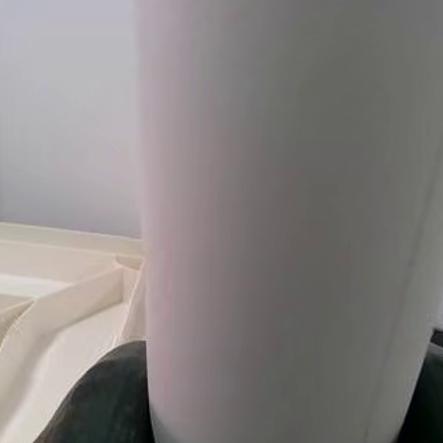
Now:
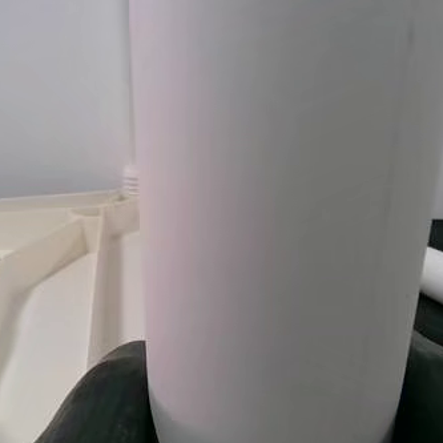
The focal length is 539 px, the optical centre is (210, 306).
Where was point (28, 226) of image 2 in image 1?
[71, 263]
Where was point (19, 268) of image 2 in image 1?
[50, 311]
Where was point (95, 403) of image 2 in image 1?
on the gripper
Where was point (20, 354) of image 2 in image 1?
[29, 408]
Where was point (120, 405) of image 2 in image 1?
on the gripper
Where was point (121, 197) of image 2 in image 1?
hidden
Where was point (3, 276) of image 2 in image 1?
[33, 318]
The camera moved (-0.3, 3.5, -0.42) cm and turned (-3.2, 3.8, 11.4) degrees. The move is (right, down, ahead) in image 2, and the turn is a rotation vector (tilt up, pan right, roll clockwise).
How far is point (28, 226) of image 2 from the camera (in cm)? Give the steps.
Same point in image 1: (71, 263)
Lens distortion: small
Corrected for the turn = (71, 263) rotated by (3.2, -3.8, -11.4) degrees = (23, 264)
Disparity in y = 264 - 226 = 38 px
Pixels from centre = 264 - 306 = -42 px
Depth = (focal length * move down - pixels from centre * move ahead) / disparity = (539 * 3.5 - (-42) * (-0.42)) / 38 = (1886.5 - 17.64) / 38 = 1868.86 / 38 = 49.2 cm
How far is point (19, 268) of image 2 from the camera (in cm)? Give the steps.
Same point in image 1: (50, 311)
Lens distortion: small
Corrected for the turn = (50, 311) rotated by (3.2, -3.8, -11.4) degrees = (12, 317)
Disparity in y = 317 - 268 = 49 px
Pixels from centre = 317 - 306 = 11 px
Depth = (focal length * move down - pixels from centre * move ahead) / disparity = (539 * 3.5 - 11 * (-0.42)) / 49 = (1886.5 - (-4.62)) / 49 = 1891.12 / 49 = 38.6 cm
